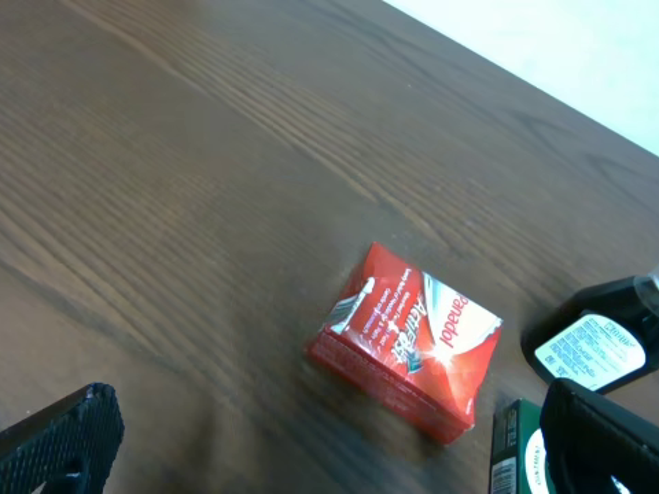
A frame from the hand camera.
**If the robot shifts sideways to the camera's left, does it go away from or toward the green box at (x=519, y=472)?**
away from

**If you were moving the bottle at (x=606, y=340) instead, would you move it left or right, as the camera sees it, to put it dead centre?**
left

**Of the two sideways gaps around the bottle at (x=606, y=340), is the gap to the left border the smaller one?**
no

